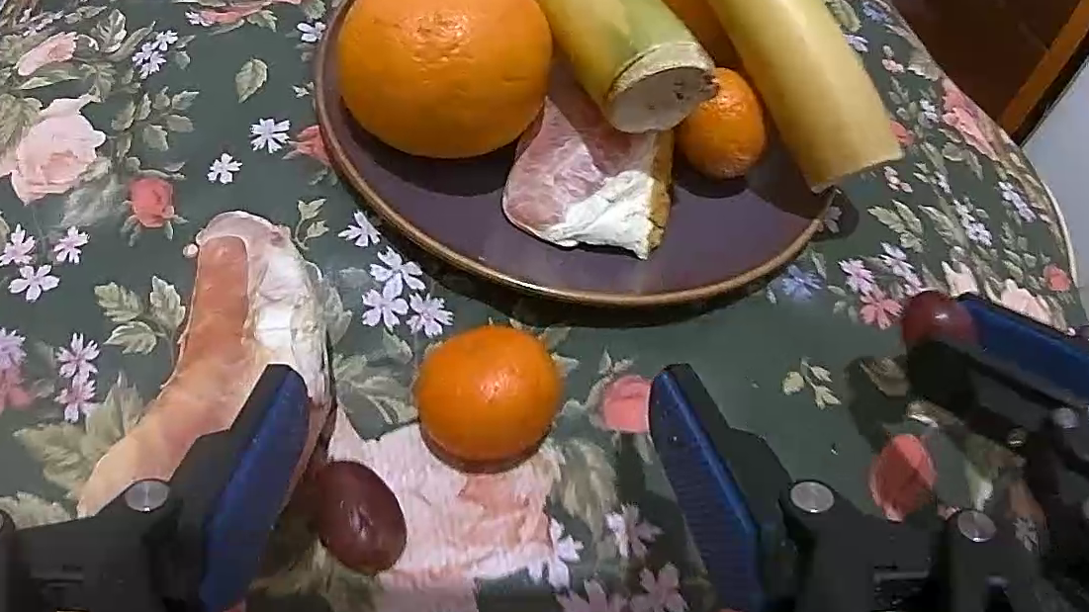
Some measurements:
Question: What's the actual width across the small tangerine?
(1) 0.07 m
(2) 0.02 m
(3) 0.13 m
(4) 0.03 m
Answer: 4

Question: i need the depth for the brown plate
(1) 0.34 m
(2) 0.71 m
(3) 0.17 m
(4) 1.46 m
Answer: 3

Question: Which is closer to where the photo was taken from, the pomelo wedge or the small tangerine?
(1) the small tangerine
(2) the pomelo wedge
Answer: 1

